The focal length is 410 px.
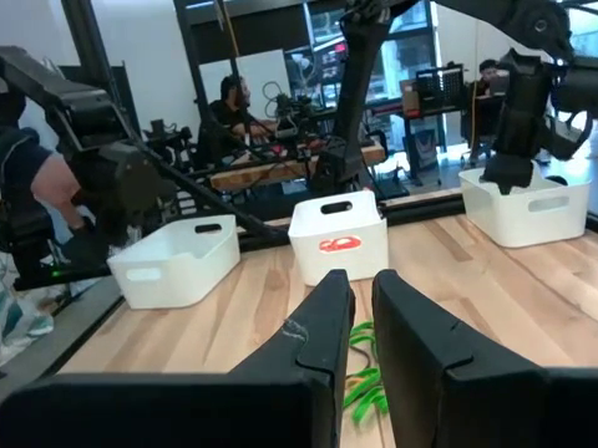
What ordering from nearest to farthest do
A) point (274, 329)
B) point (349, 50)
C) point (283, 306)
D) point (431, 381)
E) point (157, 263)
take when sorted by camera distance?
point (431, 381) → point (274, 329) → point (283, 306) → point (157, 263) → point (349, 50)

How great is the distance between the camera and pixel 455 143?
3642 mm

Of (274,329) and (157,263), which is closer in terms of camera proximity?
(274,329)

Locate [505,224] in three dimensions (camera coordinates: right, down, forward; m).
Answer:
(0.291, 0.001, 0.553)

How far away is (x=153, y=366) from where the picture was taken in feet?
1.540

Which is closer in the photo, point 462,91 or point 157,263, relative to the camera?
point 157,263

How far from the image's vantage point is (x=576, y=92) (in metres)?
0.477

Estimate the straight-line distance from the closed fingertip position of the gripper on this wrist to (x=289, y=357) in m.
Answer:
0.050

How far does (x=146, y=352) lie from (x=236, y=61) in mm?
2408

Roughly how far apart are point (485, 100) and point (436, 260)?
321.2 cm

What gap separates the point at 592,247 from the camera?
1.682 feet

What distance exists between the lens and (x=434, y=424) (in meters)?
0.063

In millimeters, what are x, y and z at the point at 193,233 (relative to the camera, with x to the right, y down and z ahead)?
(-193, 17, 768)

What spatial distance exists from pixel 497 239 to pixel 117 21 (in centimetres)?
367.7

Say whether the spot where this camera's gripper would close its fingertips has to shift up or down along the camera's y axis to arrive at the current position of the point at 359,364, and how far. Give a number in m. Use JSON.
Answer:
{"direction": "down", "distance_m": 0.117}

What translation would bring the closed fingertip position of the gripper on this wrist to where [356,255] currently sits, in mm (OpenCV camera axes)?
(62, 25, 451)

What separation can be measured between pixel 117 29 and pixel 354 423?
12.535 ft

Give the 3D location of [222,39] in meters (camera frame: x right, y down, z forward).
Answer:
(-0.482, -1.176, 2.618)

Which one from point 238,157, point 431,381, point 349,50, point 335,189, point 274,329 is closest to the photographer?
point 431,381

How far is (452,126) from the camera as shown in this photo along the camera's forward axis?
361.1 cm

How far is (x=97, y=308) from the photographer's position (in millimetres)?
681

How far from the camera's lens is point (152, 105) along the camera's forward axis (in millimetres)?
3508

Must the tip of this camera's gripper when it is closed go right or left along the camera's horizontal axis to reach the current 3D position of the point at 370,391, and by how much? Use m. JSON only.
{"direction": "right", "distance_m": 0.044}

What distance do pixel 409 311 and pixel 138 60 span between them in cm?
384.7

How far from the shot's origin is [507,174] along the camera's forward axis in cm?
53.1

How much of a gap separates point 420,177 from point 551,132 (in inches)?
118.68

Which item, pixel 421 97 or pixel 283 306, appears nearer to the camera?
pixel 283 306
